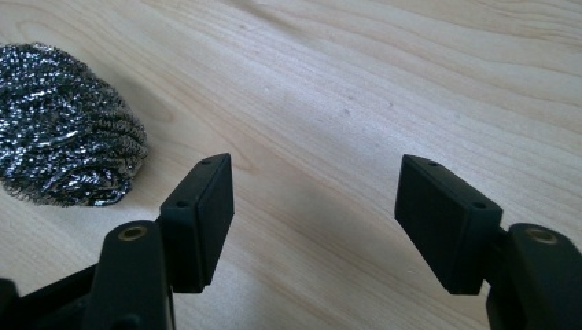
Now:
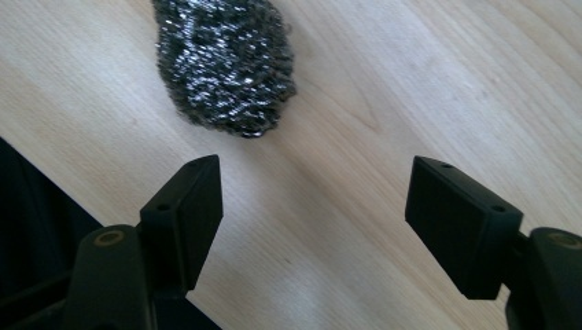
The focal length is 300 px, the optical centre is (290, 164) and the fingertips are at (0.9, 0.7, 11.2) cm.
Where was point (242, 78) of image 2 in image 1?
[50, 137]
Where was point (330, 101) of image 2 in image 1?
[199, 155]
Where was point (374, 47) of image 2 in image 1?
[228, 97]
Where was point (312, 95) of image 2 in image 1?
[180, 154]
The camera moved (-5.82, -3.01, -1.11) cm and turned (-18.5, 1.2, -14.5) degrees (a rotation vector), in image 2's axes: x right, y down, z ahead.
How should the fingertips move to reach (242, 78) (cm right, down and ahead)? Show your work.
In image 1: (50, 137)
Lens distortion: small
Corrected for the turn = (50, 137) rotated by (18.5, -1.2, 14.5) degrees = (38, -40)
Shift in x = 38 − 242 = -204 px
Pixels from centre = 38 − 290 = -252 px
Depth = (focal length × move right − pixels from centre × move ahead) ÷ shift = (300 × (-5.82) − (-252) × (-1.11)) ÷ (-204) = (-1746 − 279.72) ÷ (-204) = -2025.72 ÷ (-204) = 9.9 cm
Right of the camera = (x − centre x) × depth ÷ focal length = (242 − 290) × 9.9 ÷ 300 = -1.6 cm
Down from the camera = (y − centre y) × depth ÷ focal length = (78 − 164) × 9.9 ÷ 300 = -2.8 cm
Offset = (right, down, depth) − fingertips = (-1.6, -2.8, 9.9) − (0.9, 0.7, 11.2) = (-2.5, -3.5, -1.3) cm
Is that point where the fingertips would close? no
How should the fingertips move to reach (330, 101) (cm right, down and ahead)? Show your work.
In image 1: (199, 155)
Lens distortion: small
Corrected for the turn = (199, 155) rotated by (18.5, -1.2, 14.5) degrees = (203, 28)
Shift in x = 203 − 330 = -127 px
Pixels from centre = 203 − 290 = -87 px
Depth = (focal length × move right − pixels from centre × move ahead) ÷ shift = (300 × (-5.82) − (-87) × (-1.11)) ÷ (-127) = (-1746 − 96.57) ÷ (-127) = -1842.57 ÷ (-127) = 14.5 cm
Right of the camera = (x − centre x) × depth ÷ focal length = (330 − 290) × 14.5 ÷ 300 = 1.9 cm
Down from the camera = (y − centre y) × depth ÷ focal length = (101 − 164) × 14.5 ÷ 300 = -3.0 cm
Offset = (right, down, depth) − fingertips = (1.9, -3.0, 14.5) − (0.9, 0.7, 11.2) = (1.0, -3.7, 3.3) cm
Is that point where the fingertips would close? no
